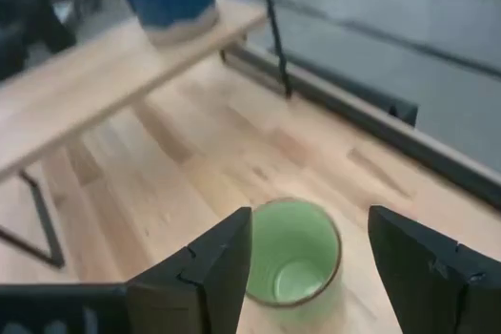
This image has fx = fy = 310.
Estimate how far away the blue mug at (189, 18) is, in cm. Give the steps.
Real size ≈ 9.9 cm
Edges: (137, 18), (218, 18)
Size in pixels = 218 − 137 = 81 px
Distance from the camera = focal length × real size / size in pixels = 310 × 9.9 / 81 = 37.9 cm
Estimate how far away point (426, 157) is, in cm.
37.7
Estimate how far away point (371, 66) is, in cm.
192.8
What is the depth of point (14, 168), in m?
0.305
